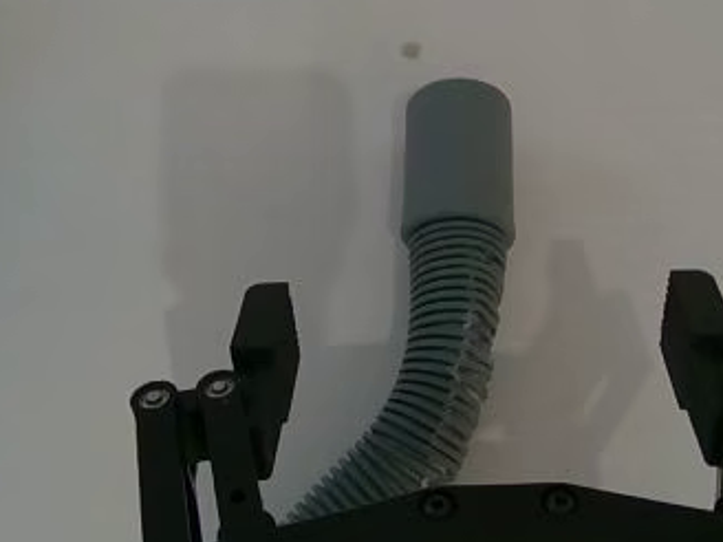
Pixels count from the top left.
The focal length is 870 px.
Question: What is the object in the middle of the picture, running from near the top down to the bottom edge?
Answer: A grey corrugated hose

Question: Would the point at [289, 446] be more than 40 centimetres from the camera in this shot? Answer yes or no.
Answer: No.

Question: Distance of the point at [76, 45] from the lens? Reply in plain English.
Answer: About 26.9 centimetres.

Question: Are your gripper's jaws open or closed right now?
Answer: My gripper's jaws are open.

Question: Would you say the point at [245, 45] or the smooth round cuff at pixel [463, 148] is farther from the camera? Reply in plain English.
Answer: The point at [245, 45] is further away.

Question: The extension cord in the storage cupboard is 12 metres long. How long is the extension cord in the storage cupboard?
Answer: The extension cord is 12 metres long.

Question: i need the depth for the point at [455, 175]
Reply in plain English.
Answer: The depth is 20.6 centimetres.

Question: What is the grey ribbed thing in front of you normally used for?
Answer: Carrying air or water

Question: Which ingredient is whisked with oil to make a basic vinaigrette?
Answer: Vinegar

